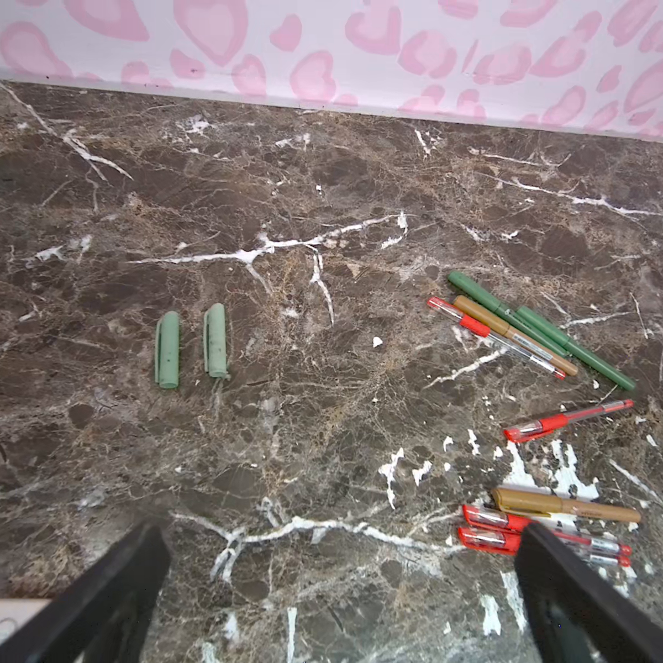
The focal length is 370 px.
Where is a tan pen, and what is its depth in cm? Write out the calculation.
Location: (463, 302)
Opposite edges: (455, 298), (576, 373)
Span in the image = sqrt((576 - 455)**2 + (373 - 298)**2) = 142 px
Real span ~ 13.9 cm
Depth = focal length * real span / span in the image = 370 * 13.9 / 142 = 36.2 cm
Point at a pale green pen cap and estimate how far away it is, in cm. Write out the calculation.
Location: (168, 327)
Opposite edges: (166, 312), (166, 388)
Span in the image = 388 - 312 = 76 px
Real span ~ 5.8 cm
Depth = focal length * real span / span in the image = 370 * 5.8 / 76 = 28.2 cm
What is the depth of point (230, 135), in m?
0.406
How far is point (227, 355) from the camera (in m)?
0.308
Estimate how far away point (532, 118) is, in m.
0.559
